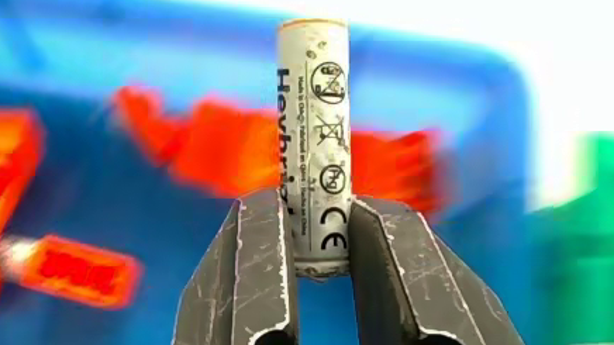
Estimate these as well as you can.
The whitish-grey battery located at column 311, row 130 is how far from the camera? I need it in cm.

Roughly 10.2 centimetres.

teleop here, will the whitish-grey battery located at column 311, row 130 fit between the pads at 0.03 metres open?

Yes.

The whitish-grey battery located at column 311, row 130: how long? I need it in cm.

4.7 centimetres end to end.

